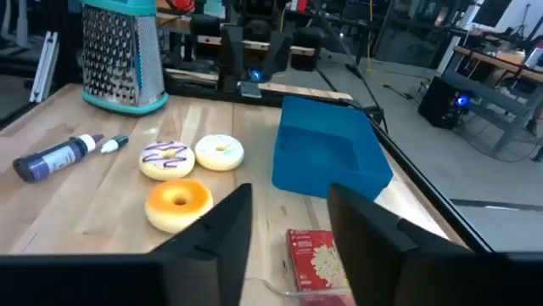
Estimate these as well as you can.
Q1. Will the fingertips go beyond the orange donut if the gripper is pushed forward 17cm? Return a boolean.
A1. false

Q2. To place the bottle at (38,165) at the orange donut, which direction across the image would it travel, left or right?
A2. right

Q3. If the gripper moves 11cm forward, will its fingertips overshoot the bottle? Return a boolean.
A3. false

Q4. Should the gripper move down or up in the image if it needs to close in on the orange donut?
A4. down

